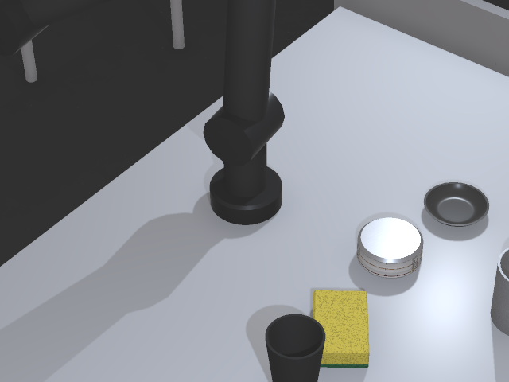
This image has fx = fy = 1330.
The camera depth at the sponge near <343, 327> is one hundred sixty-one centimetres.
Between the surface at <258, 59> and the can near <390, 247>, the distance is thirty centimetres.
Going straight from the bowl near <456, 204> to the sponge near <343, 327> covers thirty centimetres.
The surface at <441, 198> lies at a distance from the surface at <102, 91> of about one hundred fifty-seven centimetres.
The depth gap between the can near <390, 247> and the farther surface at <102, 91> is one hundred fifty-three centimetres.
The bowl near <456, 204> lies at roughly one hundred eighty-one centimetres from the camera.
In camera coordinates, the surface at <328, 12> has a depth of three hundred forty-eight centimetres.
